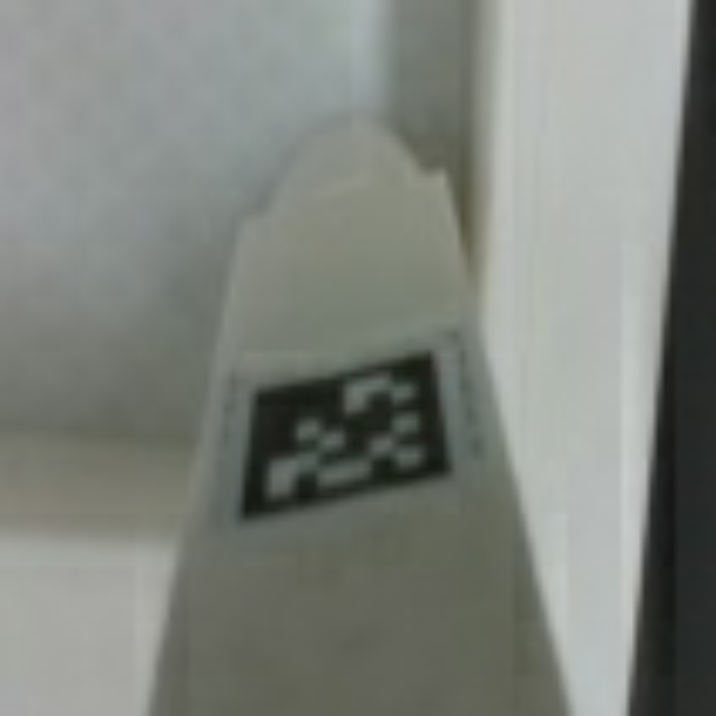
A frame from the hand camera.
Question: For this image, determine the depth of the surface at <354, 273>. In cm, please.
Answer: 13.7 cm

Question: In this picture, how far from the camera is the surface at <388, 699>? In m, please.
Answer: 0.078 m

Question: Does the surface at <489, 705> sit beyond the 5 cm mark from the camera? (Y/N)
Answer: Y

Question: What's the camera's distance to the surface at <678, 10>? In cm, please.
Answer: 15.6 cm

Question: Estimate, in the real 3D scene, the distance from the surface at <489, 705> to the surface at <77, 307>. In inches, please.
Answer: 5.1 in

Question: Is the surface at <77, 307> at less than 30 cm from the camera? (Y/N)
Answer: Y

